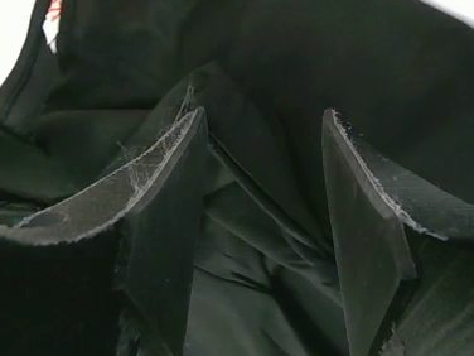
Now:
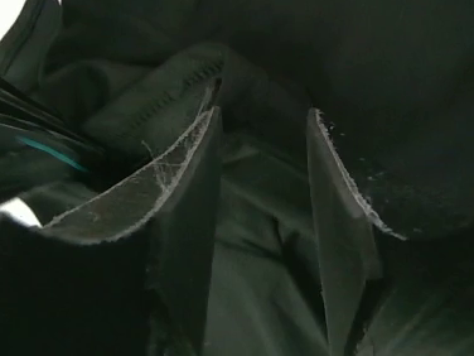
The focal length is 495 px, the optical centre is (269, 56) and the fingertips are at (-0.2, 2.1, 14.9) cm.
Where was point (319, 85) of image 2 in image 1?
[295, 122]
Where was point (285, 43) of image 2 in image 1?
[261, 83]
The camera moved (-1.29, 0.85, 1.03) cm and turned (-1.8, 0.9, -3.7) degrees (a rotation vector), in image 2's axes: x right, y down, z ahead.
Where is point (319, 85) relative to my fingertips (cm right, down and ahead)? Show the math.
Match in image 1: (295, 122)
Lens distortion: small
Without the rotation = (295, 122) rotated by (1.8, -0.9, 3.7) degrees = (283, 107)
Disparity in x = 283 - 319 = -36 px
Pixels from centre = 283 - 269 = 14 px
Depth = (focal length · move right - pixels from centre · move ahead) / disparity = (495 · (-1.29) - 14 · 1.03) / (-36) = (-638.55 - 14.42) / (-36) = -652.97 / (-36) = 18.1 cm
Right of the camera = (x - centre x) · depth / focal length = (319 - 269) · 18.1 / 495 = 1.8 cm
Down from the camera = (y - centre y) · depth / focal length = (85 - 56) · 18.1 / 495 = 1.1 cm
From the fingertips = (right, down, depth) - fingertips = (1.8, 1.1, 18.1) - (-0.2, 2.1, 14.9) = (2.0, -1.0, 3.2) cm
Between the fingers? no
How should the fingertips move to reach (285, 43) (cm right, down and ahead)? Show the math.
Match in image 1: (261, 83)
Lens distortion: small
Without the rotation = (261, 83) rotated by (1.8, -0.9, 3.7) degrees = (252, 67)
Disparity in x = 252 - 285 = -33 px
Pixels from centre = 252 - 269 = -17 px
Depth = (focal length · move right - pixels from centre · move ahead) / disparity = (495 · (-1.29) - (-17) · 1.03) / (-33) = (-638.55 - (-17.51)) / (-33) = -621.04 / (-33) = 18.8 cm
Right of the camera = (x - centre x) · depth / focal length = (285 - 269) · 18.8 / 495 = 0.6 cm
Down from the camera = (y - centre y) · depth / focal length = (43 - 56) · 18.8 / 495 = -0.5 cm
From the fingertips = (right, down, depth) - fingertips = (0.6, -0.5, 18.8) - (-0.2, 2.1, 14.9) = (0.8, -2.6, 3.9) cm
Between the fingers? no
